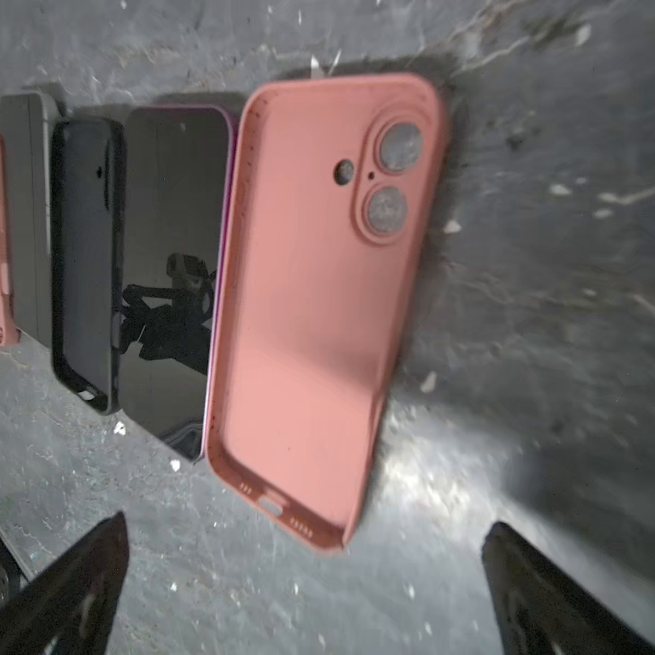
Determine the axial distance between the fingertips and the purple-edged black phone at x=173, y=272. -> About 10.4 centimetres, forward only.
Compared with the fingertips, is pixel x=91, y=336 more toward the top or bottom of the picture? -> Pixel x=91, y=336 is nearer the top of the picture than the fingertips.
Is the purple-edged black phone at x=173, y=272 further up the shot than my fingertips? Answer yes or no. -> Yes.
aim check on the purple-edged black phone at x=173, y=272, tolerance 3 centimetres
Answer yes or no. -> no
